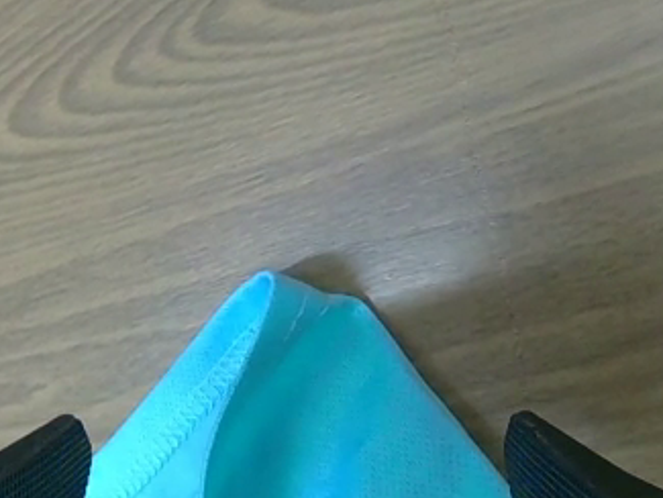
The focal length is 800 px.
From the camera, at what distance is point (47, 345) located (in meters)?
0.232

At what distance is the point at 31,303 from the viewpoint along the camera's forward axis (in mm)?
233

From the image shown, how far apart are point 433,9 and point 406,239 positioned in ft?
0.167

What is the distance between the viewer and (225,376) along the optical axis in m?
0.191

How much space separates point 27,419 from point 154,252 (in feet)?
0.231

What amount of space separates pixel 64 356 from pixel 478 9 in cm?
14.6

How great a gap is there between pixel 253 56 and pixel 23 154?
0.079 m

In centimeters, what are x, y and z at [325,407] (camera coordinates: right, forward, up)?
(-0.2, 19.3, -3.9)

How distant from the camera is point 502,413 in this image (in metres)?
0.178

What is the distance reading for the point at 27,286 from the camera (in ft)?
0.765

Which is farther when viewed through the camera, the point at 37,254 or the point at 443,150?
the point at 37,254

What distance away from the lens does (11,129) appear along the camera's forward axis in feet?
0.764

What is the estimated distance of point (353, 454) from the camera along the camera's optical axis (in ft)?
0.622

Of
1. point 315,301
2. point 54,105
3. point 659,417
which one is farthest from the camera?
point 54,105

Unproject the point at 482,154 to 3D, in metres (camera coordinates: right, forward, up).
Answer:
(0.033, 0.178, 0.020)

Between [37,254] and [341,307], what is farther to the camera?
[37,254]

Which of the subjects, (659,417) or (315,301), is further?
(315,301)

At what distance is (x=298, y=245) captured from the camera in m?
0.197

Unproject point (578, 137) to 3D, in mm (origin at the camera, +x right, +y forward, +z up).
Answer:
(51, 170, 23)

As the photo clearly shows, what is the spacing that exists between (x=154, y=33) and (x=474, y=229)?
3.85 inches

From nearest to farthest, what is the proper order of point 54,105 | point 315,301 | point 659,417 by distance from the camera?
point 659,417 → point 315,301 → point 54,105

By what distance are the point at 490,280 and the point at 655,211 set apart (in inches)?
1.45

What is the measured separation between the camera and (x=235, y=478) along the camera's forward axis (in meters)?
0.198
